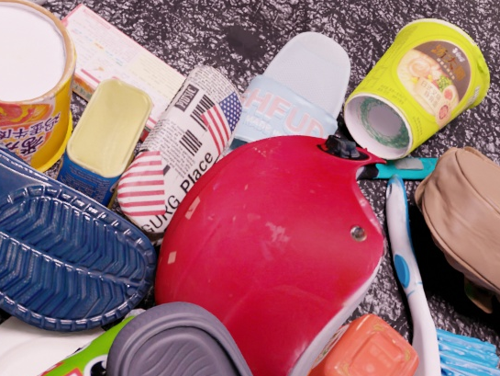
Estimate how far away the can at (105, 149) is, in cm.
72.7
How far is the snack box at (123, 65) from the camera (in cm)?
81.0
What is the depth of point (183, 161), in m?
0.683
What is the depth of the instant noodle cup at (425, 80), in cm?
85.3
